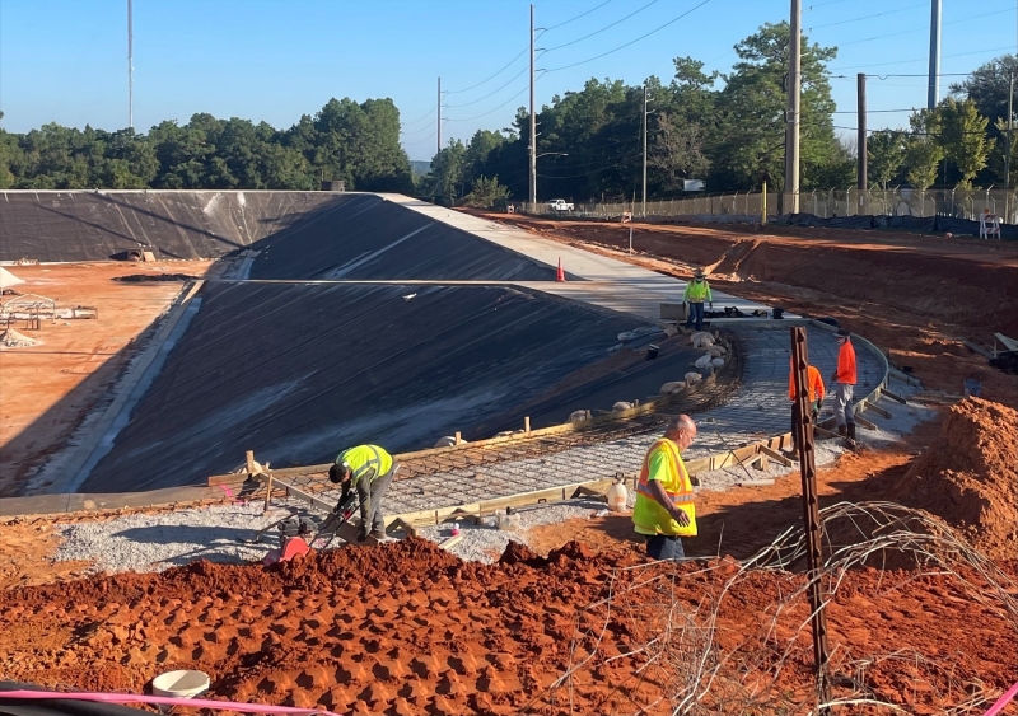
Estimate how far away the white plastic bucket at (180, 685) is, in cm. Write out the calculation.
Endpoints: (151, 681), (209, 685)
True size ≈ 32.2 cm
Size in pixels = √((209 − 151)² + (685 − 681)²) = 58 px
Focal length ≈ 1020 px
Distance = focal length × true size / size in pixels = 1020 × 32.2 / 58 = 566.3 cm
